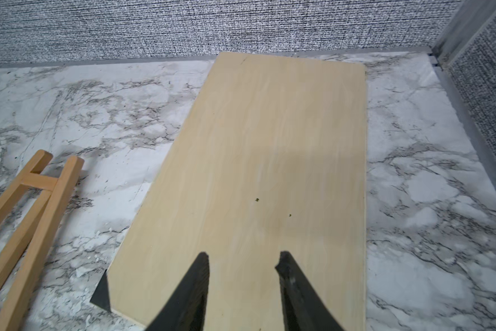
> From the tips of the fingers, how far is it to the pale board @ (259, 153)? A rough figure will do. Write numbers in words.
Eight inches.
